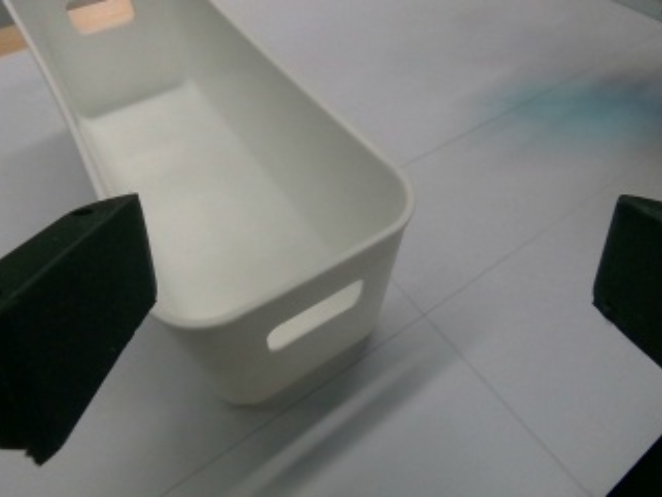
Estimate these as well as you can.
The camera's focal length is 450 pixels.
Operator: The spot at pixel (385,203) — depth? Use a full sentence.
Robot: The z-distance from the camera to the spot at pixel (385,203) is 176 mm.
Operator: Measure the straight-line distance from the long white plastic bin near (249,208) to the spot at pixel (121,129). Use a full sentence.
Robot: The direct distance between the long white plastic bin near (249,208) and the spot at pixel (121,129) works out to 126 mm.
Operator: Tell me the distance from the viewpoint to the long white plastic bin near (249,208). Use a full sentence.
Robot: Looking through the camera, the long white plastic bin near (249,208) is about 278 mm away.
Operator: So how far away from us is the spot at pixel (121,280) in this picture? Use a full sentence.
Robot: The spot at pixel (121,280) has a depth from the camera of 80 mm.
Operator: Estimate, in the real 3D scene, the distance from the spot at pixel (472,317) to the spot at pixel (121,280). Use a full sentence.
Robot: distance from the spot at pixel (472,317) to the spot at pixel (121,280) is roughly 193 mm
Operator: How distant is the spot at pixel (385,203) from the spot at pixel (478,69)? Use a full sentence.
Robot: Measured in 3D, the distance from the spot at pixel (478,69) to the spot at pixel (385,203) is 255 mm.
Operator: Which one is deeper in the image, the spot at pixel (44,328) or the spot at pixel (121,129)? Use a full sentence.
Robot: Of the spot at pixel (121,129) and the spot at pixel (44,328), the one sitting further away is the spot at pixel (121,129).
Operator: Which is nearer to the camera, would you say: the spot at pixel (478,69) or the spot at pixel (472,317)? Use a full sentence.
Robot: Between the spot at pixel (478,69) and the spot at pixel (472,317), the one that comes first in depth is the spot at pixel (472,317).
